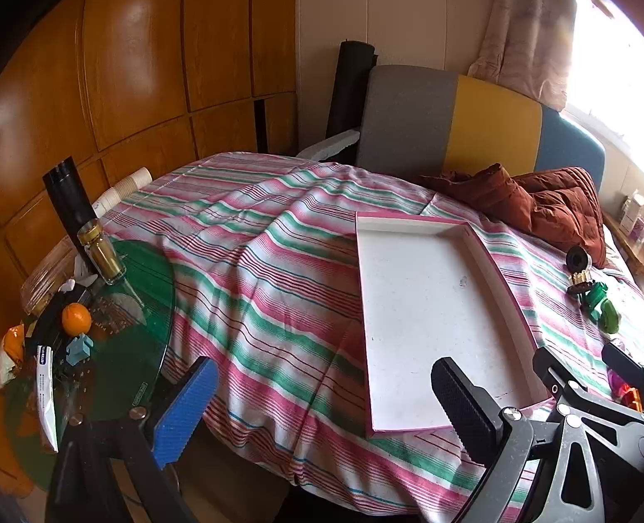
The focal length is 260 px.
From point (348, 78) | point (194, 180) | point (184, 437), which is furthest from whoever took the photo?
point (348, 78)

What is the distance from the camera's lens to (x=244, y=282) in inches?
11.48

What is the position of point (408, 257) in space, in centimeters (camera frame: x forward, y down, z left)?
(33.7, -0.7, -11.8)

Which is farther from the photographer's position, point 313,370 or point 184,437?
point 313,370

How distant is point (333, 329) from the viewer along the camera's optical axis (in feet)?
0.83

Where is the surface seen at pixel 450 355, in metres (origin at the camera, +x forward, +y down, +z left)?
(0.221, 0.092, -0.130)

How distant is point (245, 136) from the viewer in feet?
3.53

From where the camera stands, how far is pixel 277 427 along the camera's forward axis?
0.18 m

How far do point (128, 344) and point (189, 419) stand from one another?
0.25 meters

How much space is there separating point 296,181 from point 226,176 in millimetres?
206

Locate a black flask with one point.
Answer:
[70,196]

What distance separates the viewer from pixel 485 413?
0.191 feet

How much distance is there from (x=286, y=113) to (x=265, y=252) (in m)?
1.25

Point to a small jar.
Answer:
(102, 252)

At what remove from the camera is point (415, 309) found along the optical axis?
26.8cm

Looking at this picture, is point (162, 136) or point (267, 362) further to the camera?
point (162, 136)

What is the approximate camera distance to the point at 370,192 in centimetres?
49.7

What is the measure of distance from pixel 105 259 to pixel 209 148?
79.4cm

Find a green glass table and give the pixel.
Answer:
(130, 325)

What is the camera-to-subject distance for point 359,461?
15.3cm
